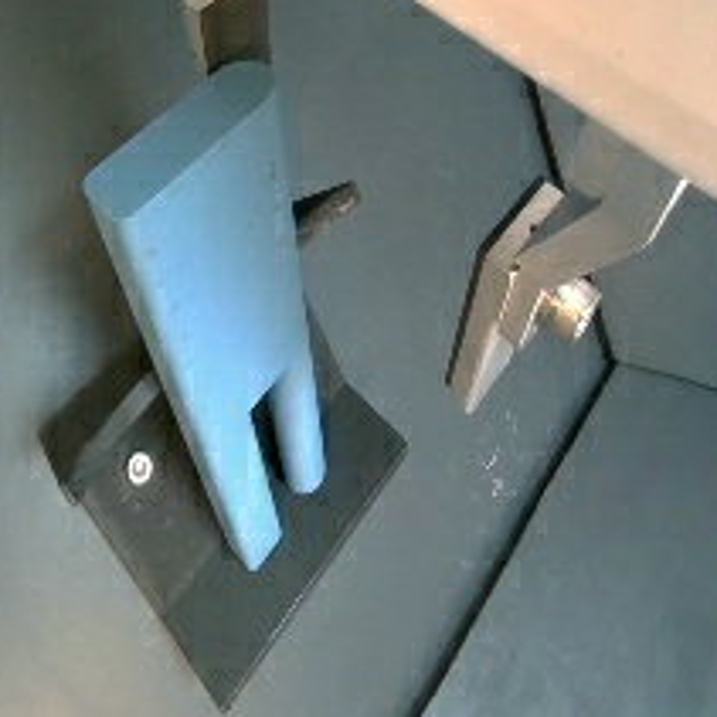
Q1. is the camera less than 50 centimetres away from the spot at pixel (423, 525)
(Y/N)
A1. Y

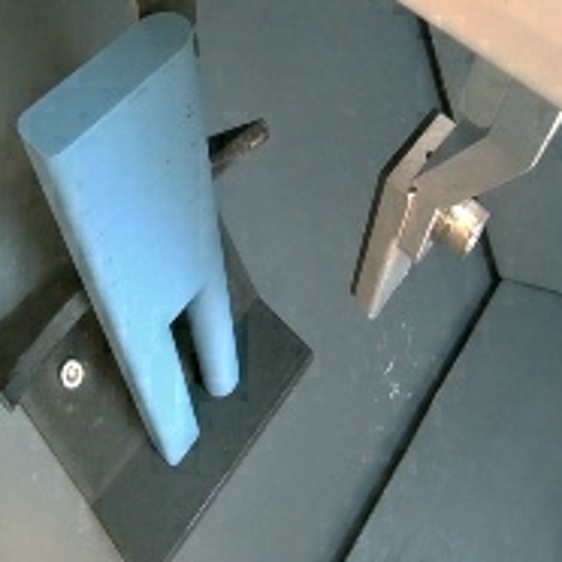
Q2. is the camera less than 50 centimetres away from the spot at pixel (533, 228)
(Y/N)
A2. Y

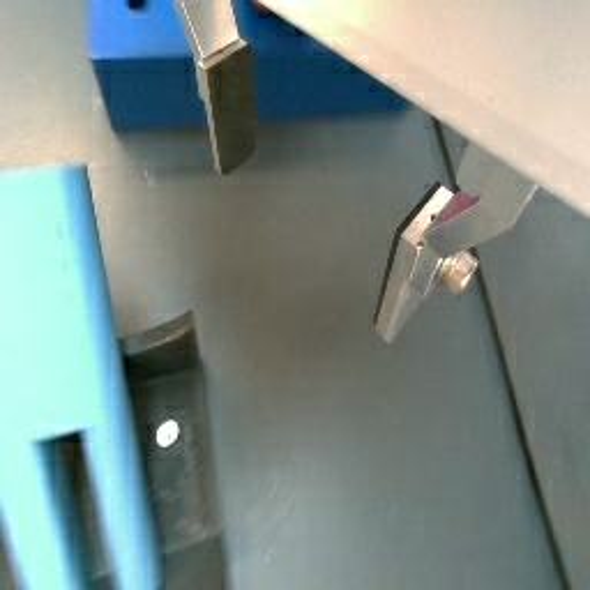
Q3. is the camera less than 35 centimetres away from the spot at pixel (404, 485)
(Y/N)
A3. Y

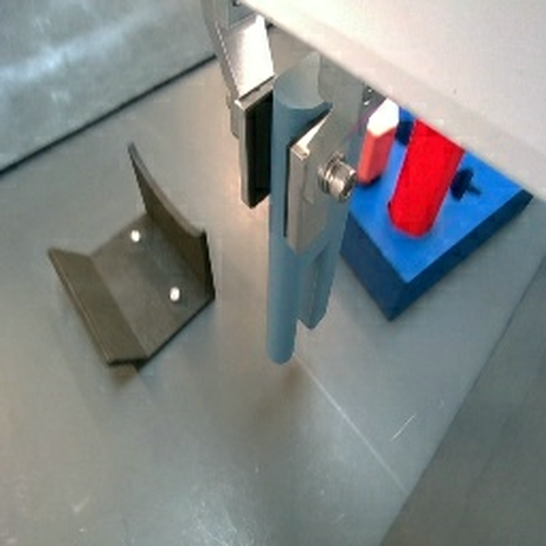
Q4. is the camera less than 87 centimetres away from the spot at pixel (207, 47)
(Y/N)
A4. Y

